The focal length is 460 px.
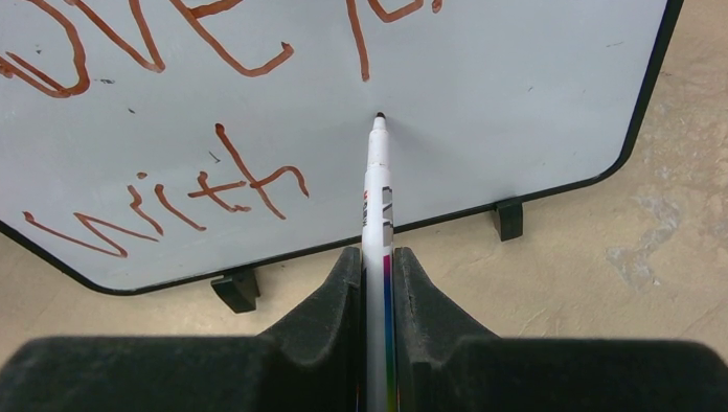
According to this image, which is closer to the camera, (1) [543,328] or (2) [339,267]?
(2) [339,267]

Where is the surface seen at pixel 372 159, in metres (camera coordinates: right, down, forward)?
(0.003, -0.017, 0.167)

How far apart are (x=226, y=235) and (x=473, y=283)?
145 millimetres

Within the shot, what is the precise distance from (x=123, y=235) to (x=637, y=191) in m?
0.287

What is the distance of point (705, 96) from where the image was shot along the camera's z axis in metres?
0.266

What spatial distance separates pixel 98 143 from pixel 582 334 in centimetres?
26.9

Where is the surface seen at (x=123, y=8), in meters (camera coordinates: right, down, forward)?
(-0.072, -0.060, 0.140)

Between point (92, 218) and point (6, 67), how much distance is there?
3.16 inches

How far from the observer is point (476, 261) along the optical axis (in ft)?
0.894

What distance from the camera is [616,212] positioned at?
267mm

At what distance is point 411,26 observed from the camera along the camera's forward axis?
0.155m

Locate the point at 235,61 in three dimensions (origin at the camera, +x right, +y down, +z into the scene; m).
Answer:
(-0.044, -0.050, 0.158)

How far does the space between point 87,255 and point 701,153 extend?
350 mm

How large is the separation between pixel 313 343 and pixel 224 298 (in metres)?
0.195

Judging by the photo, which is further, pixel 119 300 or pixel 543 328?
pixel 119 300

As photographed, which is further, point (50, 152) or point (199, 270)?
point (199, 270)

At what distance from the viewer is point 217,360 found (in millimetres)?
33

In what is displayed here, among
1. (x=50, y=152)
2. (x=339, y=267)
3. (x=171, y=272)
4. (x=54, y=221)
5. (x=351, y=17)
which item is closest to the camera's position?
(x=339, y=267)

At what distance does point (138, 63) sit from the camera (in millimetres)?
155

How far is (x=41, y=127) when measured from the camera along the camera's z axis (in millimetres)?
171

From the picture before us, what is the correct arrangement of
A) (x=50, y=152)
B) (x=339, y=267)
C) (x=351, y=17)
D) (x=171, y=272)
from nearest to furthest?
(x=339, y=267), (x=351, y=17), (x=50, y=152), (x=171, y=272)

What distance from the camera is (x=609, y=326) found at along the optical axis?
0.868 feet

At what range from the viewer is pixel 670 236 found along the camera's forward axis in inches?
10.39
